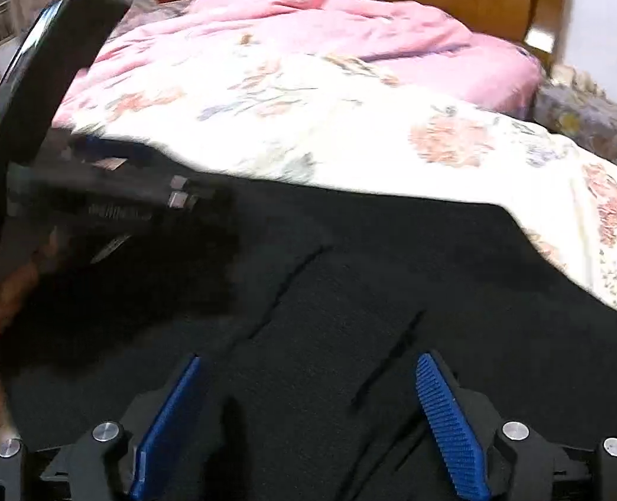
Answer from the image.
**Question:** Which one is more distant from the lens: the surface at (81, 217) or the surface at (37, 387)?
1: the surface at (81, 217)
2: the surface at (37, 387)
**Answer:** 2

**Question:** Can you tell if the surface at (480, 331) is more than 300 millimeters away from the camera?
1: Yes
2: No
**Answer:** 2

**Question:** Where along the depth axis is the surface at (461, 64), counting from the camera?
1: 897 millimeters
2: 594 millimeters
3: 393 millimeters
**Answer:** 1

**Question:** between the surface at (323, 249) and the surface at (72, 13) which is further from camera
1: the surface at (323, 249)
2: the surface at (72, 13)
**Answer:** 1

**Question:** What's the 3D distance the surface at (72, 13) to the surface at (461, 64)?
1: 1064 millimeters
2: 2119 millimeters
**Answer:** 1

